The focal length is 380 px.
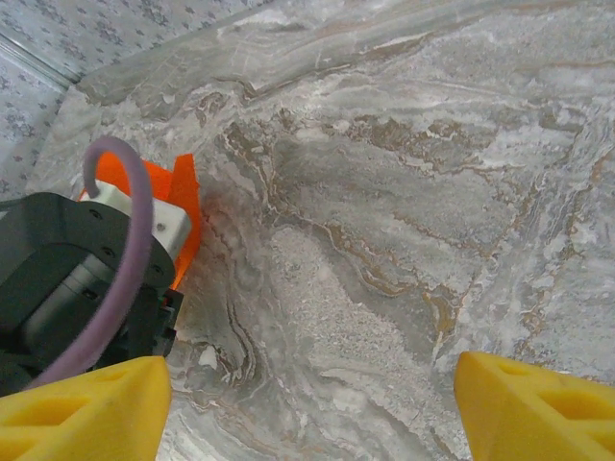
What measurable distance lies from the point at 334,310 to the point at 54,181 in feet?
1.815

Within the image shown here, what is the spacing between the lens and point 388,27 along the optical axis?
35.1 cm

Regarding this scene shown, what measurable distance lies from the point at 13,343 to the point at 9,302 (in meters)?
0.024

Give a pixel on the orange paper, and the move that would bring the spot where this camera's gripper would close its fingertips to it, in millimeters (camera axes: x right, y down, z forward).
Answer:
(184,187), offset (-134, -82, 308)

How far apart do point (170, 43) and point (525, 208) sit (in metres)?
0.549

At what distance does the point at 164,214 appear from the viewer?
0.877 feet

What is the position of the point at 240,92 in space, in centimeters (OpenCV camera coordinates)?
(-7.8, -15.9, 43.1)

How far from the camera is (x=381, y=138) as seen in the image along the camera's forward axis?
1.020 feet

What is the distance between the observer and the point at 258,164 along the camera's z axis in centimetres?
37.5

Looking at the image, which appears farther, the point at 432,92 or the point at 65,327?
the point at 432,92

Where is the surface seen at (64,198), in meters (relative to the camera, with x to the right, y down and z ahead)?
(-0.106, -0.014, 0.162)

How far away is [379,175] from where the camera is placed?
300mm

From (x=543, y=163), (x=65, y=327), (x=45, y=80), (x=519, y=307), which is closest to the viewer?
(x=65, y=327)

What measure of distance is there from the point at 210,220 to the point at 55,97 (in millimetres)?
593

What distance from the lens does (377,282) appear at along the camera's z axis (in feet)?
0.886

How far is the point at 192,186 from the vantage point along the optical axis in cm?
40.5

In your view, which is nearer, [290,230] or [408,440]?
[408,440]

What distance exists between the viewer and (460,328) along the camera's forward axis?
232 mm
